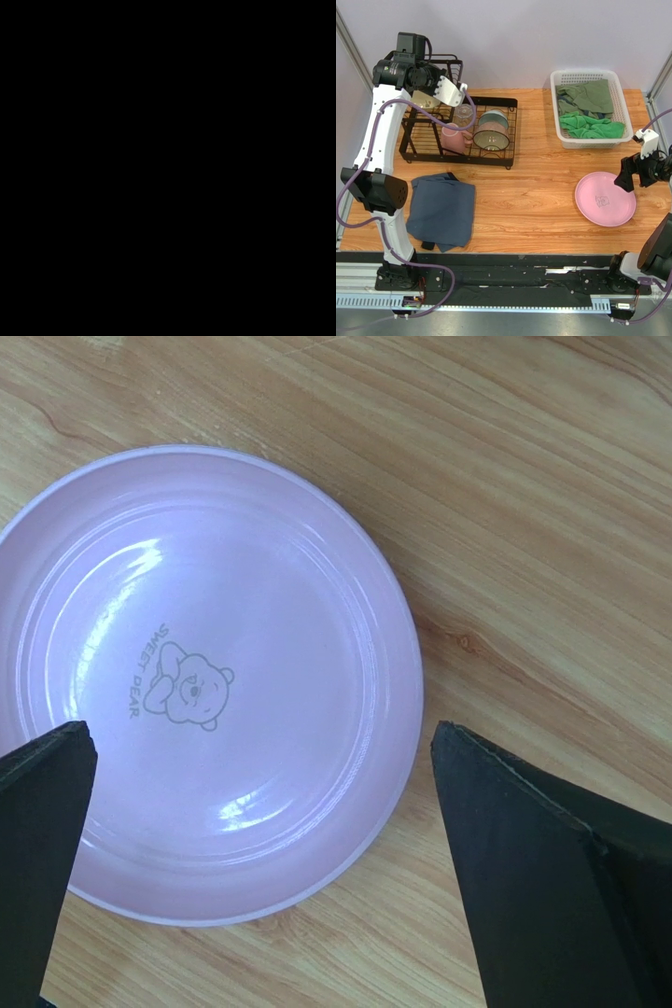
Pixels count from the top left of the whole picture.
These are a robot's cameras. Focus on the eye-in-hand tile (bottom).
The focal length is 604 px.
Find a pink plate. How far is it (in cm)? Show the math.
Location: (192, 575)
Endpoints: (40, 494), (346, 869)
Size in the image = √((346 - 40)² + (869 - 494)²) = 484 px
True size ≈ 19.9 cm
Distance = focal length · true size / size in the image = 604 · 19.9 / 484 = 24.8 cm
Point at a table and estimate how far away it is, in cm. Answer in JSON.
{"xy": [584, 505], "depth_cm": 24.5}
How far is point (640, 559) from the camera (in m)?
0.244
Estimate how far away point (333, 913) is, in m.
0.276
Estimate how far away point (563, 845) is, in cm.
8.4
